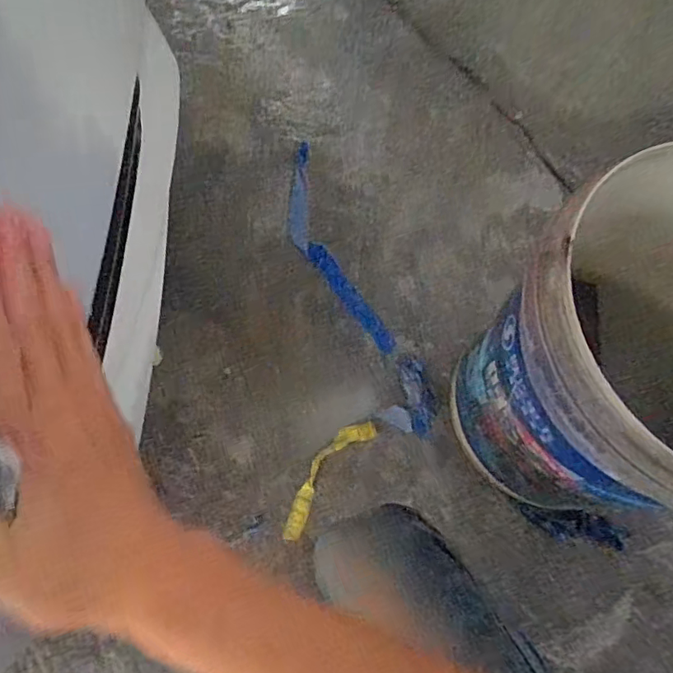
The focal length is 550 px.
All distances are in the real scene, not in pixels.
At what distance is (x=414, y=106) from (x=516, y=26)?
0.684ft

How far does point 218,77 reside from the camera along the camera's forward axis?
0.934 metres

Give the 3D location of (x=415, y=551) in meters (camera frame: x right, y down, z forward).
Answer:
(0.071, 0.193, 0.495)

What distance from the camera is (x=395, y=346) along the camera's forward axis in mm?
782

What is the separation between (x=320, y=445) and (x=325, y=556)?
210mm

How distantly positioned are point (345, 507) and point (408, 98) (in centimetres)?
68.8

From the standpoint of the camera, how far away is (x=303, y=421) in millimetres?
727

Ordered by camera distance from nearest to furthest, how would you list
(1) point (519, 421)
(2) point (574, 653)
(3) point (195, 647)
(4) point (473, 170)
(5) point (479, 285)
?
(3) point (195, 647)
(1) point (519, 421)
(2) point (574, 653)
(5) point (479, 285)
(4) point (473, 170)

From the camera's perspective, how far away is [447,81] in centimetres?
94.6

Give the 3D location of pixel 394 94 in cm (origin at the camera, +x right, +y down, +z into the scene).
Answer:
(10.1, -42.1, 97.2)

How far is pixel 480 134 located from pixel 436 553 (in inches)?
26.92

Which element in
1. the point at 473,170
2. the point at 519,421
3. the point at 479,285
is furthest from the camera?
the point at 473,170

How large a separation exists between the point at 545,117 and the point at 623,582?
73.1 centimetres

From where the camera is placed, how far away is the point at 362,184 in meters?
0.860

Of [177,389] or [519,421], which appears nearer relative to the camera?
[519,421]

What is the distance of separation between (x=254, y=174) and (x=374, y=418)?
0.434m

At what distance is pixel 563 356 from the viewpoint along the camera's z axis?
0.430 metres

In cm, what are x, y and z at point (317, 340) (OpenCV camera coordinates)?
(-2.7, 0.6, 76.9)

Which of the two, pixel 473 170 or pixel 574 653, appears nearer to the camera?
pixel 574 653

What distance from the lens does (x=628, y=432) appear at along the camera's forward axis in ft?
1.317

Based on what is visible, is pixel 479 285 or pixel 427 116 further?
pixel 427 116

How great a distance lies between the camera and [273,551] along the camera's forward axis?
2.222 ft

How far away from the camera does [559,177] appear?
89.7 centimetres
